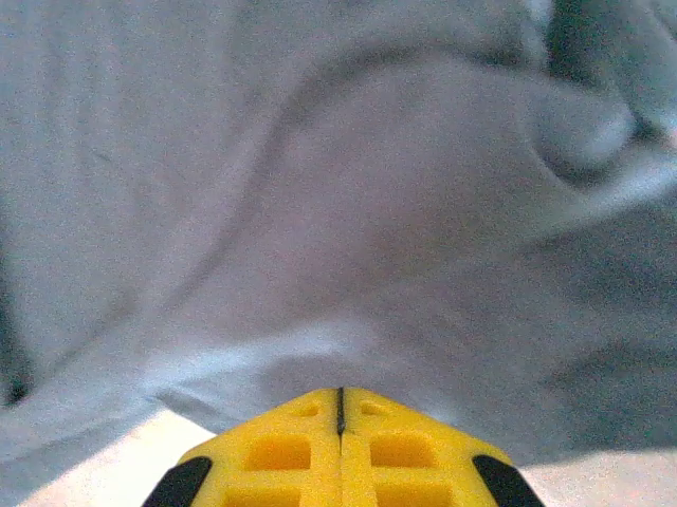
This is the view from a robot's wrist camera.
<question>Tell me the distance from the viewpoint to the fabric located at (349, 244).</question>
<answer>148 mm</answer>
<question>Please tell me the depth of the spot at pixel (19, 212) as seen from the camera.</question>
<answer>242 mm</answer>
<question>I need the actual distance from the spot at pixel (546, 41) to the fabric located at (349, 244), not the on-screen one.</question>
<answer>82 mm</answer>
<question>So how much further back is the spot at pixel (277, 334) than the spot at pixel (315, 455), then?</question>
<answer>113 mm</answer>
